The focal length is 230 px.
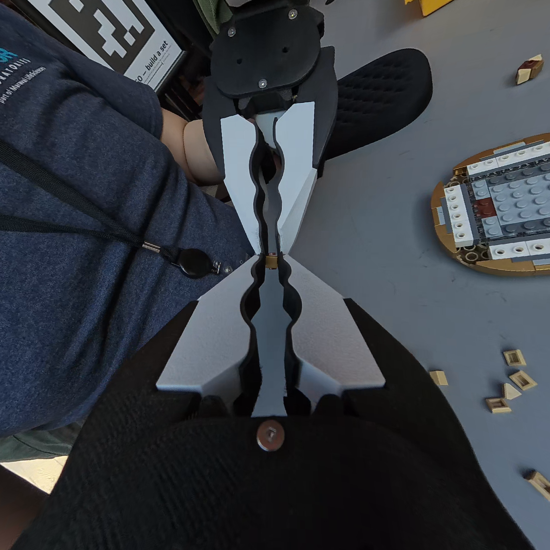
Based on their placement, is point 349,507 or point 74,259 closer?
point 349,507

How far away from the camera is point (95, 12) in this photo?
20.91 inches

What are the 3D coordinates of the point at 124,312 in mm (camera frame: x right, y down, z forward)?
(-139, 35, 213)

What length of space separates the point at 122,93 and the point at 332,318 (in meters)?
0.40

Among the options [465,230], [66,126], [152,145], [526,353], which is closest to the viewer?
[526,353]

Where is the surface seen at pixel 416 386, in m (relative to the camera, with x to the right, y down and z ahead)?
(0.039, 0.031, 0.064)

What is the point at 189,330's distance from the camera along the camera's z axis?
81 millimetres

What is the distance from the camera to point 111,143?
0.23m

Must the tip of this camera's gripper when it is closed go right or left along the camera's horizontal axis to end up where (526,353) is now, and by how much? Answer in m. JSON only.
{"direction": "right", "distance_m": 0.144}

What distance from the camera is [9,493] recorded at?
0.19 metres

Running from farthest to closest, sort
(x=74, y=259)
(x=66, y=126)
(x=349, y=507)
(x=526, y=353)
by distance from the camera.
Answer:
(x=66, y=126) > (x=74, y=259) > (x=526, y=353) > (x=349, y=507)

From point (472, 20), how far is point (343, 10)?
30.4 centimetres

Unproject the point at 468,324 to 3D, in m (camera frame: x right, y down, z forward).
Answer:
(0.126, 0.032, 0.150)

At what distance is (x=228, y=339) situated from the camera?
7.8 centimetres

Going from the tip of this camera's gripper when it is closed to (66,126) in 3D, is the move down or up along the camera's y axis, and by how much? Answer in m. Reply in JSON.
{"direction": "up", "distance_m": 0.124}

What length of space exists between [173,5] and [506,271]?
1325 mm

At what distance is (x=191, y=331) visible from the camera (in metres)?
0.08

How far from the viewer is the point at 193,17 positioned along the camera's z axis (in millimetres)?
851

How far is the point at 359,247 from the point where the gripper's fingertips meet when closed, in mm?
102

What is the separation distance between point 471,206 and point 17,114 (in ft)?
1.21

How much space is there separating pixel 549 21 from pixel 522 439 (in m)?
0.34

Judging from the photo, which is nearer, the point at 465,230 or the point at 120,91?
the point at 465,230

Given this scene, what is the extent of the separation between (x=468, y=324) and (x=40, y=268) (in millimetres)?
311

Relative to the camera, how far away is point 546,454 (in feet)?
0.37

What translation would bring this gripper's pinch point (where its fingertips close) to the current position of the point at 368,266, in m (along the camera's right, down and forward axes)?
(0.084, 0.006, 0.050)

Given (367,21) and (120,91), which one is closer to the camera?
(120,91)

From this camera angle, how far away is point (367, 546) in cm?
3.7
